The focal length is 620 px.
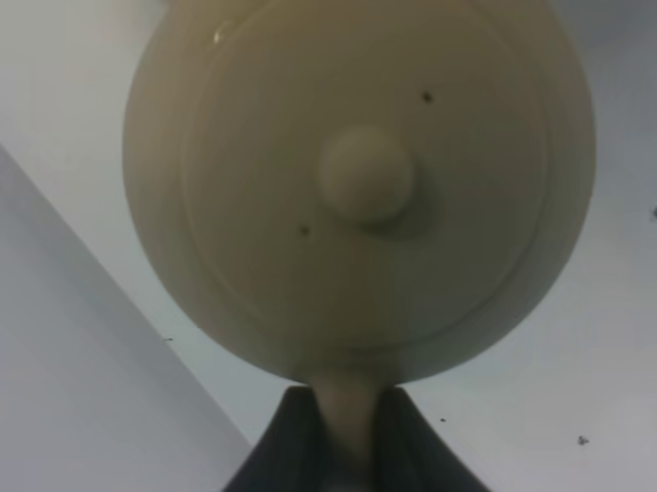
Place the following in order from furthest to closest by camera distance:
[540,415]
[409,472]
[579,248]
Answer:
[540,415]
[579,248]
[409,472]

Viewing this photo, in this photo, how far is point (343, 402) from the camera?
0.107 meters

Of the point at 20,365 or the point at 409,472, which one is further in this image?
the point at 20,365

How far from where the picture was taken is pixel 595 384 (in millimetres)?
244

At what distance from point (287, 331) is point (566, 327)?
15.5cm

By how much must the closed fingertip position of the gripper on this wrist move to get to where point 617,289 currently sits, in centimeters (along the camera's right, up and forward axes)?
(9.0, 1.7, 8.2)

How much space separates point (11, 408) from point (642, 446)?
0.309 metres

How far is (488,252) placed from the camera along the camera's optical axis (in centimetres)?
10.6

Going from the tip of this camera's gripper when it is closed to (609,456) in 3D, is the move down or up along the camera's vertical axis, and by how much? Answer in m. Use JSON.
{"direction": "down", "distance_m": 0.060}

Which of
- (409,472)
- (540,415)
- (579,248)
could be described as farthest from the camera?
(540,415)

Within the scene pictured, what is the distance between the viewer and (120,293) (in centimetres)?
35.4

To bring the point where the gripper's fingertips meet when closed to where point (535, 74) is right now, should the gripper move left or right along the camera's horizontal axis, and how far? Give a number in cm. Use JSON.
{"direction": "right", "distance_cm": 2.9}

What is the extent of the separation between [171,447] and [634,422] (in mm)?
263

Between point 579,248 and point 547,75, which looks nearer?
point 547,75

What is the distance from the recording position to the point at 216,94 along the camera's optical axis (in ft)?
0.318

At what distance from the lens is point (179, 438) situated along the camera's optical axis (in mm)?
385

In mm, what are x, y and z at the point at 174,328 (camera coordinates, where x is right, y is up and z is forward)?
(-92, -45, 360)

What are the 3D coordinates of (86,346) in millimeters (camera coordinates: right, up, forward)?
(-140, -55, 356)

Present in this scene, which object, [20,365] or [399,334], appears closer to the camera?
[399,334]

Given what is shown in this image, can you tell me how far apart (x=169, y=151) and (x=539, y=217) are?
63mm

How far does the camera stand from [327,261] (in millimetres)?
103

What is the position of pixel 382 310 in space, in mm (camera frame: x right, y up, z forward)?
(8, -10, 106)

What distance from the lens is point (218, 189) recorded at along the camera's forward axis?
10.0 centimetres

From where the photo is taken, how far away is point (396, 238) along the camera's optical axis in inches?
4.02

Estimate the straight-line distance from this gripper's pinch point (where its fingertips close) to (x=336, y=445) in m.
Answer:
0.019

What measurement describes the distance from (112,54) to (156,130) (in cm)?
15.3
